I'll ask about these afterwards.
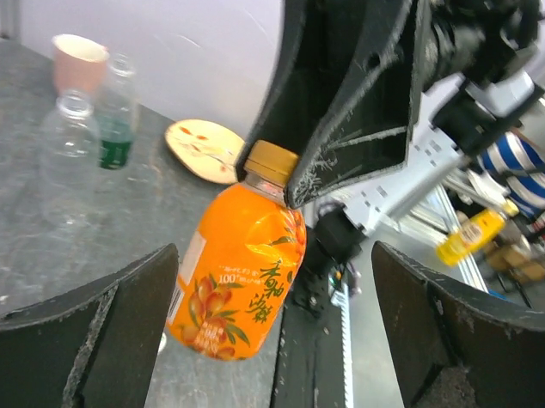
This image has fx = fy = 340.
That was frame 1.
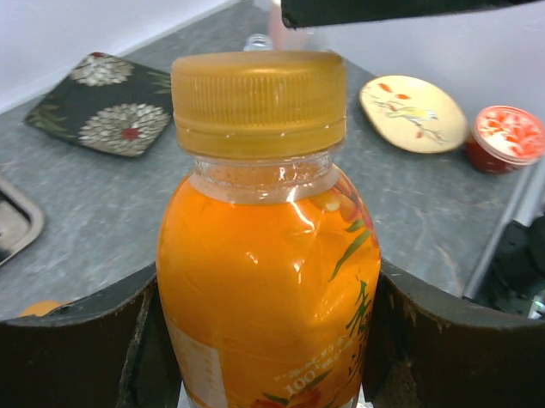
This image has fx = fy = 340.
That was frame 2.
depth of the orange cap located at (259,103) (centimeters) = 6.1
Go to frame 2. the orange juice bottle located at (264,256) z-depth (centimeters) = 7.0
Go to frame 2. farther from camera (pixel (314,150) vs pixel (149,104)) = pixel (149,104)
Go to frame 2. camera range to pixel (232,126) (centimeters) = 6.3
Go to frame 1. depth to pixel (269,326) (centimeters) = 18.5
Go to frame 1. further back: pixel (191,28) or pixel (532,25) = pixel (191,28)
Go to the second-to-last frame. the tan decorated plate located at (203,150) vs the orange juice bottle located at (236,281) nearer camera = orange juice bottle
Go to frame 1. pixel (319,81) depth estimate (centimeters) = 22.1
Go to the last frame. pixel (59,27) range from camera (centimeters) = 54.9
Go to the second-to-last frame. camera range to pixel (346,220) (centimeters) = 54.8
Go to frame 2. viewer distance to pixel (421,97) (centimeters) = 65.6
